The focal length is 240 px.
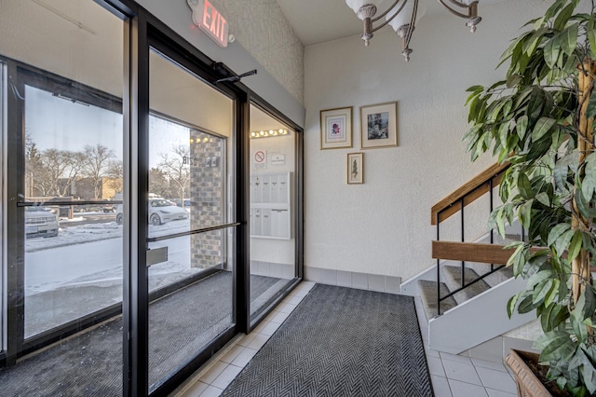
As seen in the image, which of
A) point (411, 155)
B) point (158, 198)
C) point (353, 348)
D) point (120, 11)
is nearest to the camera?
point (120, 11)

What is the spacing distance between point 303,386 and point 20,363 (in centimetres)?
184

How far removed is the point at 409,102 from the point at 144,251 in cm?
314

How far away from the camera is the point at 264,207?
3455 millimetres

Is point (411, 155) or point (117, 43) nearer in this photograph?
point (117, 43)

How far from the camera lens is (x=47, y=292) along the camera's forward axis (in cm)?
182

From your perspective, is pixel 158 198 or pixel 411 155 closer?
pixel 158 198

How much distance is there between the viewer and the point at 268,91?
2.55 m

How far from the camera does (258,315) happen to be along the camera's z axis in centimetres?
248

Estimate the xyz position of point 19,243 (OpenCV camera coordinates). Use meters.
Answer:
(-1.84, 0.30, 1.62)

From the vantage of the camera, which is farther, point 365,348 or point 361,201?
point 361,201

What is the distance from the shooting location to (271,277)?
3.43m

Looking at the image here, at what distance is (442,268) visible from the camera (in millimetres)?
2832

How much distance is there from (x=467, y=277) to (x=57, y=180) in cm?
364

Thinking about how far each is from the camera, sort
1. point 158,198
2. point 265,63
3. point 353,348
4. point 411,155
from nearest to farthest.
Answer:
point 158,198, point 353,348, point 265,63, point 411,155

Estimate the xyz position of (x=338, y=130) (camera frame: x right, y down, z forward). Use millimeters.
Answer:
(550, -929, 3320)

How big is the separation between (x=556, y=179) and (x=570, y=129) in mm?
209

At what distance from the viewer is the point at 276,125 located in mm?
3254

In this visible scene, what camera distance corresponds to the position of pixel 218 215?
7.07 feet

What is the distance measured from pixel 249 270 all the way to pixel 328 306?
1083 mm

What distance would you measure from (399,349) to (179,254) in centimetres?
195

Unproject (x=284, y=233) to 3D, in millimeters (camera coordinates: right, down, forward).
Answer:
(-191, 493, 3457)

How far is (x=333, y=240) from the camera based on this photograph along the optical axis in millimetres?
3373
